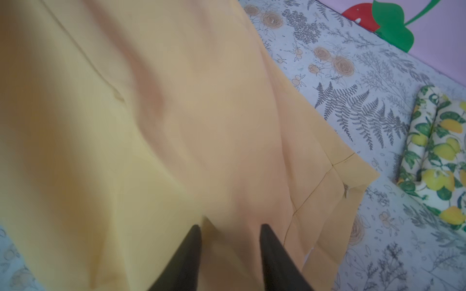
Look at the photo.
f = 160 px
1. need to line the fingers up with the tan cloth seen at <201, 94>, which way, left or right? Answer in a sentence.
Relative to my fingers, the tan cloth seen at <201, 94> is on my left.
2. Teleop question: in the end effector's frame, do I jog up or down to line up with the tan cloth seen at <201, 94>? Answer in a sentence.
In the gripper's own frame, pointing straight at the tan cloth seen at <201, 94> requires the gripper to move up.
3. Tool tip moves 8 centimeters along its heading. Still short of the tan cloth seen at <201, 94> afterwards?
Nope
